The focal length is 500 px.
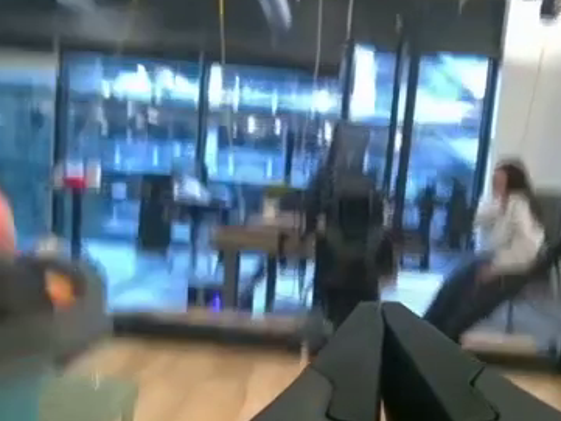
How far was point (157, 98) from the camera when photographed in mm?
3909

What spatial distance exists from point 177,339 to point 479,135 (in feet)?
11.384

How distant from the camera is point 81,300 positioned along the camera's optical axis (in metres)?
0.212

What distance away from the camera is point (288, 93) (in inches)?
151.35

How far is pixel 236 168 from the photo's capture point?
386.8 centimetres

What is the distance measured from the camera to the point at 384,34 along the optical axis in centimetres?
380.2

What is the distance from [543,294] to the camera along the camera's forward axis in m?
0.762

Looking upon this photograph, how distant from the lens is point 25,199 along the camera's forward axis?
3.993 metres

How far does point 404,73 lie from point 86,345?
389.3 centimetres

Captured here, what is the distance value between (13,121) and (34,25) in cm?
72.2

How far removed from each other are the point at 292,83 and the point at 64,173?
6.011 feet

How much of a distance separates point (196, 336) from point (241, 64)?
3333 millimetres

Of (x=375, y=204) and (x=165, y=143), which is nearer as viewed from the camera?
(x=375, y=204)

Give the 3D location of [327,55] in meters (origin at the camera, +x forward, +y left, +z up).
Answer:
(3.829, -0.361, 1.165)

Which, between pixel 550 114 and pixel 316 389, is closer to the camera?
pixel 316 389

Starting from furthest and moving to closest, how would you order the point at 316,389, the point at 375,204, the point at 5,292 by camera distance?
the point at 375,204 → the point at 5,292 → the point at 316,389

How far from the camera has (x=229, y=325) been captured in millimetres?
841

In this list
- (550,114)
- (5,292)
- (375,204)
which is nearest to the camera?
(5,292)

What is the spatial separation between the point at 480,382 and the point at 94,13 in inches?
171.68

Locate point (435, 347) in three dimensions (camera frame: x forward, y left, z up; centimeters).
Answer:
(7.7, -2.5, -2.2)

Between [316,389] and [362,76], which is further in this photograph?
[362,76]

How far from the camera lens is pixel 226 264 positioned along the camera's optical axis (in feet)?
7.156

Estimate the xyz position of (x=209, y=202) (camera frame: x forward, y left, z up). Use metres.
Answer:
(3.876, 0.522, 0.054)
